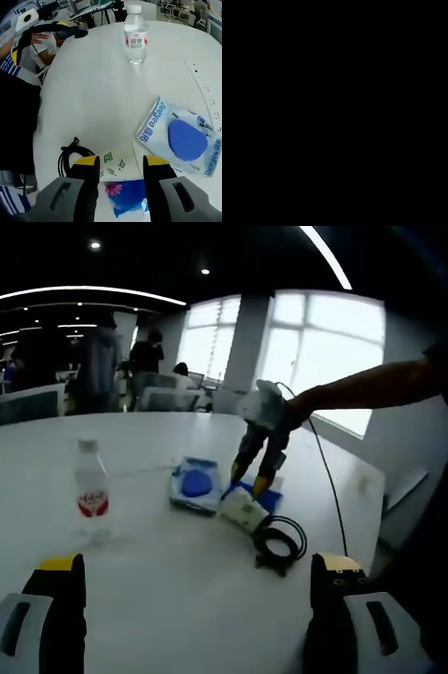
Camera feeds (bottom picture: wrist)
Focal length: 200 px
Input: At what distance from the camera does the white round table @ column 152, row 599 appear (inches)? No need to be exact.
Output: Somewhere near 8 in.
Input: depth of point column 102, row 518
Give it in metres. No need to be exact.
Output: 0.24 m from the camera.
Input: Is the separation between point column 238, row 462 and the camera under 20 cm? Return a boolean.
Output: false
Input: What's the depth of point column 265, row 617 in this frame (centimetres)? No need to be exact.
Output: Roughly 21 cm.
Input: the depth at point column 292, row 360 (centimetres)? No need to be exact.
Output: About 265 cm from the camera.
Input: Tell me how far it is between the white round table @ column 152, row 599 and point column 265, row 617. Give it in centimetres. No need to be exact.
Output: I'd say 17 cm.
